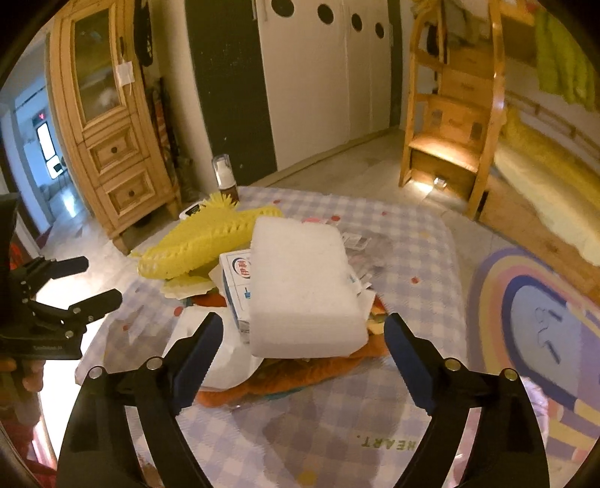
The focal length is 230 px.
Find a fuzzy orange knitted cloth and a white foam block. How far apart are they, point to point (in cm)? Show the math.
Fuzzy orange knitted cloth: at (276, 375), depth ≈ 17.4 cm
White foam block: at (305, 311), depth ≈ 13.2 cm
Difference in the image plane ≈ 7.1 cm
Depth difference = 17.4 - 13.2 = 4.2 cm
Total distance = √(difference in the image plane² + depth difference²) = √(7.1² + 4.2²) = 8.2 cm
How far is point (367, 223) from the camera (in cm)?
34.0
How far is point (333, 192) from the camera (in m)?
1.238
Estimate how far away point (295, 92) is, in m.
1.102
